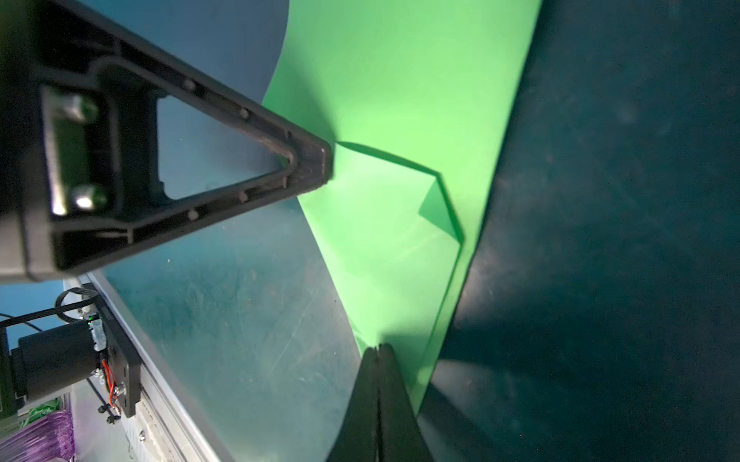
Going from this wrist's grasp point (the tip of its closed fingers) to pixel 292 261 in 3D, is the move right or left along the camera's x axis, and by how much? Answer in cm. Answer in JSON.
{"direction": "left", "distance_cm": 3.7}

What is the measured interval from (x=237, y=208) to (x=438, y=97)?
7.3 cm

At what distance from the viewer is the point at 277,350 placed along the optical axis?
0.450 ft

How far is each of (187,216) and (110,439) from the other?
483mm

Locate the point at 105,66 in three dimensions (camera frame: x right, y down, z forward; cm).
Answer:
(-6.8, -3.5, 6.6)

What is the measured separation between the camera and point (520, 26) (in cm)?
6.5

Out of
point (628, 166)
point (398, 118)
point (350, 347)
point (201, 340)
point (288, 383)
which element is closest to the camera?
point (628, 166)

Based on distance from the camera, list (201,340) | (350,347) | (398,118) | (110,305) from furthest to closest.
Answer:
(110,305)
(201,340)
(350,347)
(398,118)

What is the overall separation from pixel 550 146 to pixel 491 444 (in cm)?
8.4

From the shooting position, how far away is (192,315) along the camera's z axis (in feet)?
0.632

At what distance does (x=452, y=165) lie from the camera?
0.254 feet

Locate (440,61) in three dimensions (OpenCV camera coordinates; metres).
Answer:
(0.020, -0.043, 0.076)

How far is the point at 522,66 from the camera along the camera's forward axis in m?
0.066

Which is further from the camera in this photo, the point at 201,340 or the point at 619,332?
the point at 201,340

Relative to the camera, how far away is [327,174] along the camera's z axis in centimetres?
10.1

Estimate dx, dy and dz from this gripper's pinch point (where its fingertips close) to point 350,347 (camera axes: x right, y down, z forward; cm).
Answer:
(-0.8, 0.1, 1.4)

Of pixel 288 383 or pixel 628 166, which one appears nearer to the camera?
pixel 628 166

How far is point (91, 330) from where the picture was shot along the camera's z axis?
0.992 ft

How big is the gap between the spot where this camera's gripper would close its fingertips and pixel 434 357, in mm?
24

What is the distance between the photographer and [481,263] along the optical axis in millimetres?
77

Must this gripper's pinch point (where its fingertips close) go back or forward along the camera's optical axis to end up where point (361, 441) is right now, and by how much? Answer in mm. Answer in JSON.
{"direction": "back", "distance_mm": 36}

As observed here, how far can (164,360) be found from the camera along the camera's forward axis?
0.232 meters

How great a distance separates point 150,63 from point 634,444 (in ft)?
0.505

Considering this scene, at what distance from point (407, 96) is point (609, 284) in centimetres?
7.2

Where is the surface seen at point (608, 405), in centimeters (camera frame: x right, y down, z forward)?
(5.8, 4.4, 6.4)

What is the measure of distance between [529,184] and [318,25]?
0.308 feet

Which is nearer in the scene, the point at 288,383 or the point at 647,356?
the point at 647,356
